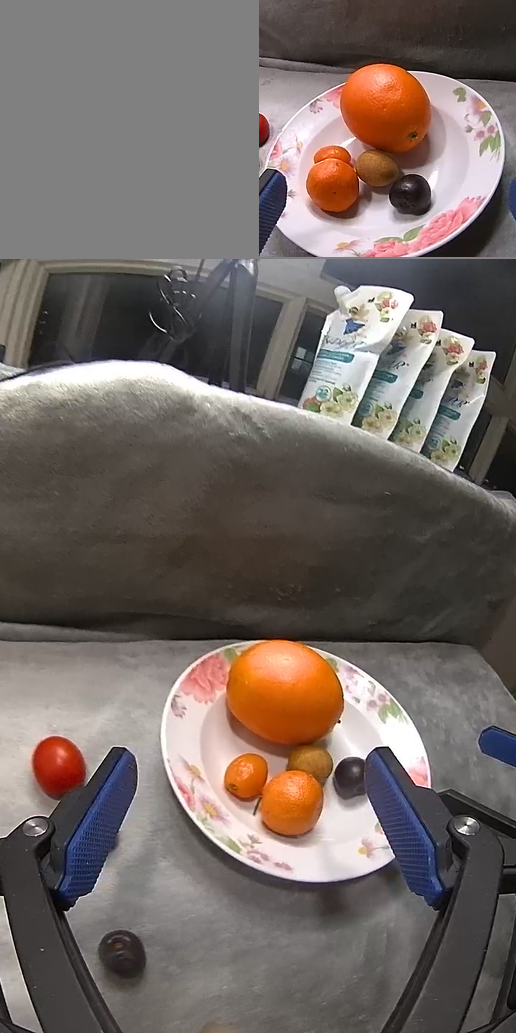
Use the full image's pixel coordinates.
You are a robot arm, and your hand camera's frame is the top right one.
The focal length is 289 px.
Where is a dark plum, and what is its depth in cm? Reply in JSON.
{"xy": [410, 194], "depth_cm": 17.6}
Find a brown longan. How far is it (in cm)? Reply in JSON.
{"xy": [378, 167], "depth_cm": 19.4}
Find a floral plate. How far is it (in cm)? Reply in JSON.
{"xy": [469, 169], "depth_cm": 18.7}
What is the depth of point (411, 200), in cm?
17.5
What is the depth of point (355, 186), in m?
0.187
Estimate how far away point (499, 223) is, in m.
0.166
